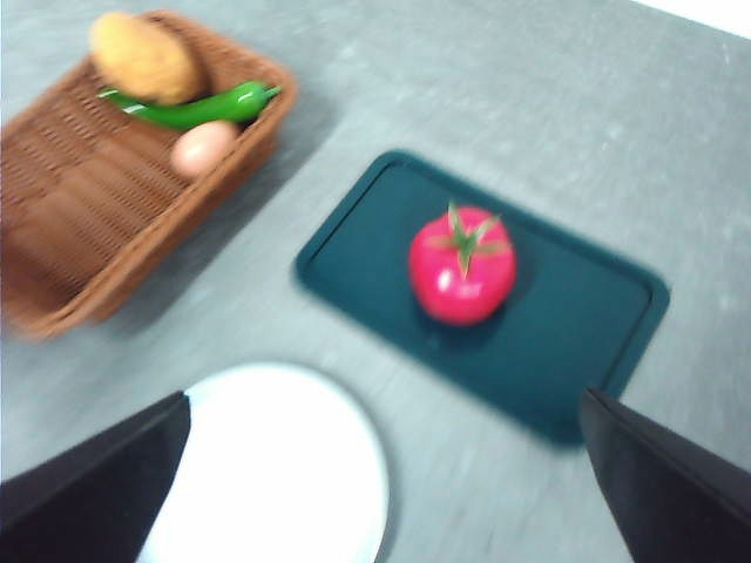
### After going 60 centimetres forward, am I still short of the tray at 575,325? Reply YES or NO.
NO.

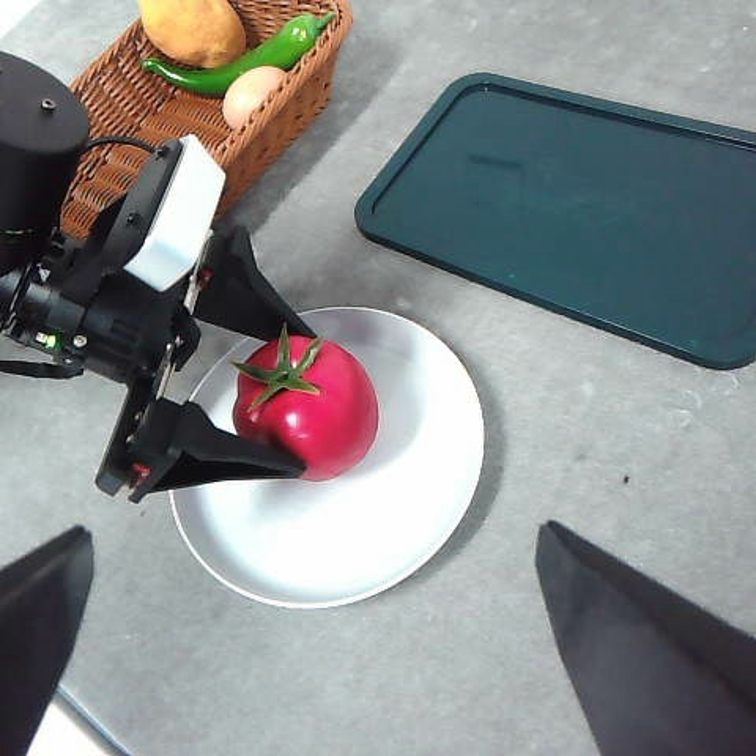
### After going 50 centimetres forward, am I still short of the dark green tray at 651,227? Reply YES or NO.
NO.

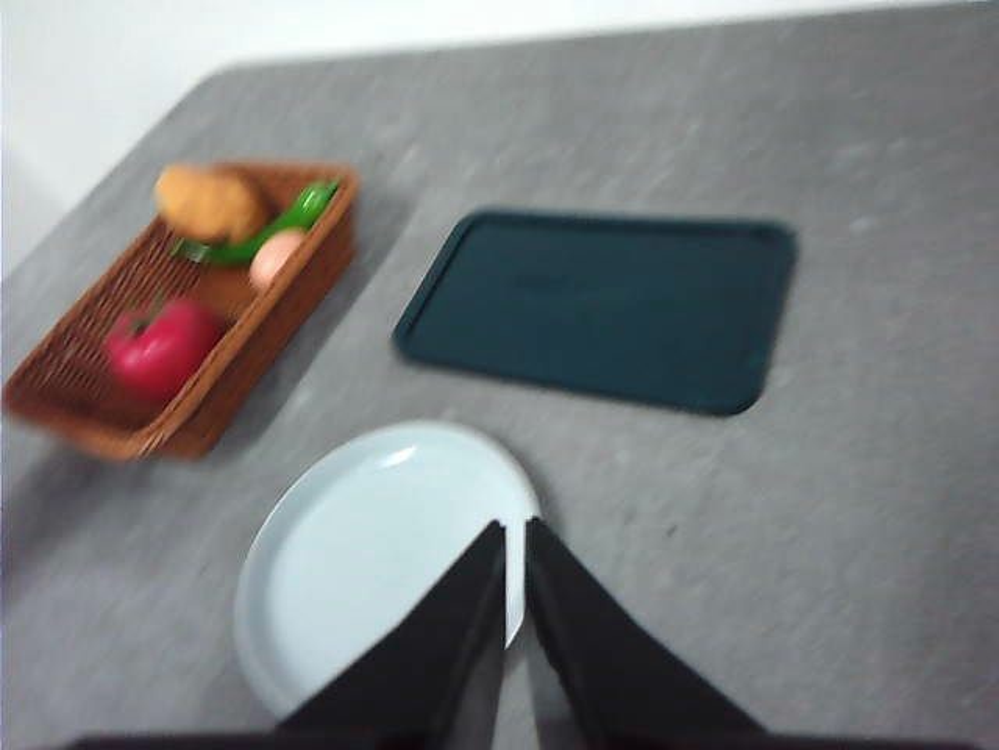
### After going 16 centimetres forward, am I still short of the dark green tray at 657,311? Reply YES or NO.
YES.

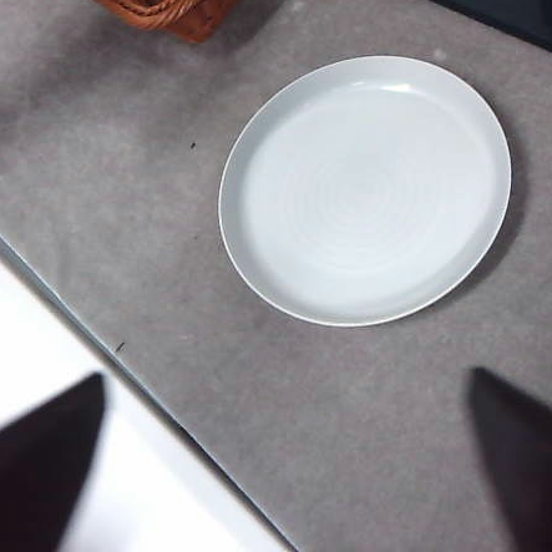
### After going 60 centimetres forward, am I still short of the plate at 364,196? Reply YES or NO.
NO.

